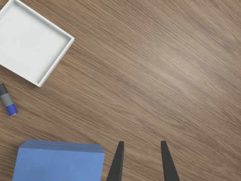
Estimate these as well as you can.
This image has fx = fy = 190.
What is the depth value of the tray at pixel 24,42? Approx. 0.286m.
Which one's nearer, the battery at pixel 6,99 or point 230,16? The battery at pixel 6,99.
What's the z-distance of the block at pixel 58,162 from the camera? Approx. 0.250m.
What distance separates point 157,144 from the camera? Approx. 0.329m.
